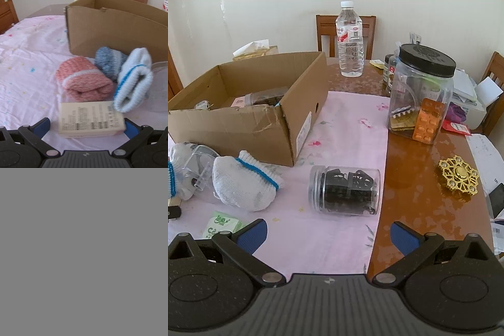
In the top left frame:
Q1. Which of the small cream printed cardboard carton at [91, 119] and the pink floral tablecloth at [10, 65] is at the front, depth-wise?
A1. the small cream printed cardboard carton

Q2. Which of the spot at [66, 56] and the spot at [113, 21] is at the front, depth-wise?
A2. the spot at [113, 21]

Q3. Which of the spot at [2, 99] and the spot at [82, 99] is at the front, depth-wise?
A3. the spot at [82, 99]

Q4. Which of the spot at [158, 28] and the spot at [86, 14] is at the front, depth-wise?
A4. the spot at [158, 28]

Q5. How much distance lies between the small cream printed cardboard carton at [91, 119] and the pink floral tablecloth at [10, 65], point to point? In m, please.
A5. approx. 0.221 meters

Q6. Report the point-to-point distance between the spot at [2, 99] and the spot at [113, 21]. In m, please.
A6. approx. 0.229 meters

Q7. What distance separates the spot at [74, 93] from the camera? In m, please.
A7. approx. 0.139 meters

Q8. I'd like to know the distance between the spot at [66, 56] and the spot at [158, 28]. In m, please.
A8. approx. 0.184 meters

